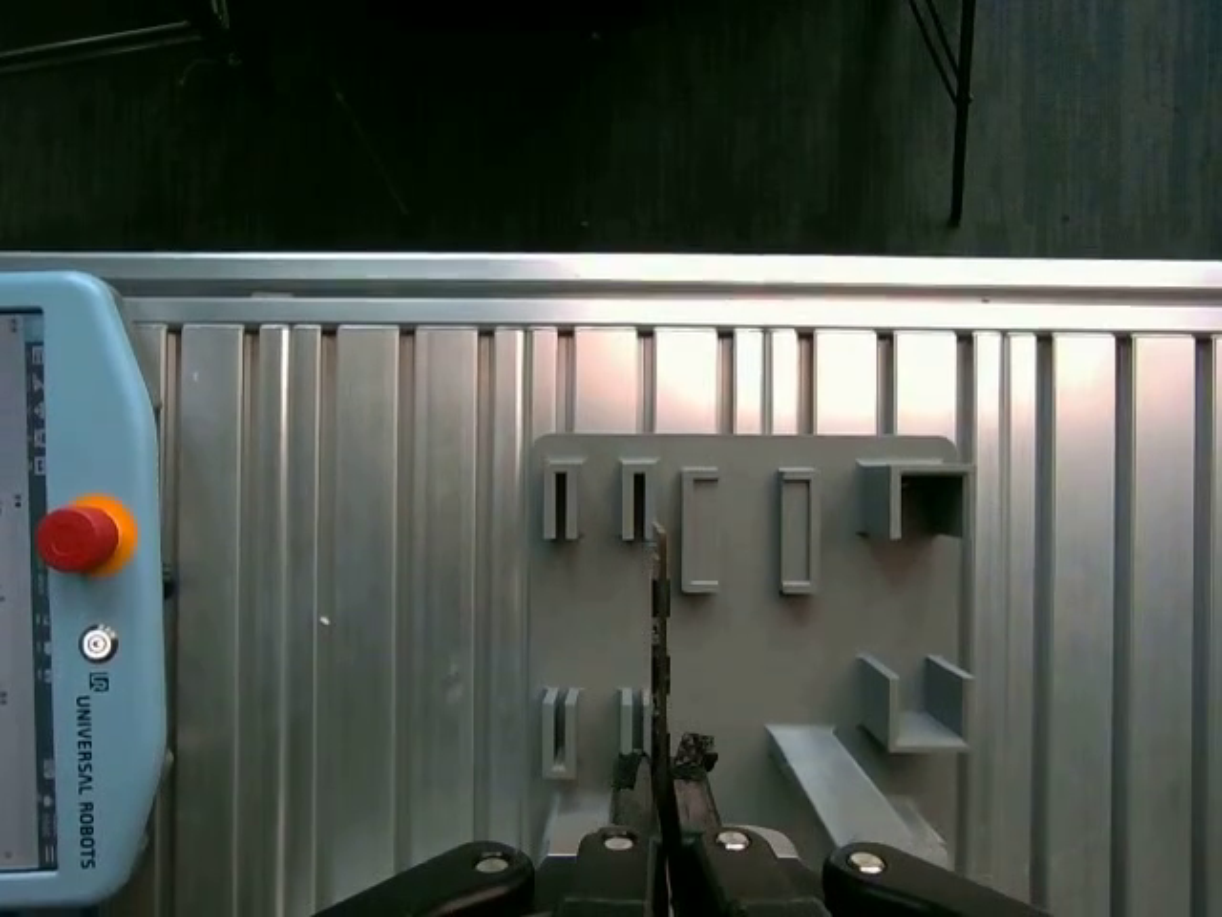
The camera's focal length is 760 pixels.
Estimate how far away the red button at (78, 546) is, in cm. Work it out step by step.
Real size ≈ 2.8 cm
Edge pixels: (78, 507), (78, 572)
Apparent size = 572 - 507 = 65 px
Depth = focal length · real size / apparent size = 760 · 2.8 / 65 = 32.7 cm
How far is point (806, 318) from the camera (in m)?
0.37
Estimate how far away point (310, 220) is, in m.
1.21
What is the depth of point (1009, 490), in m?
0.37
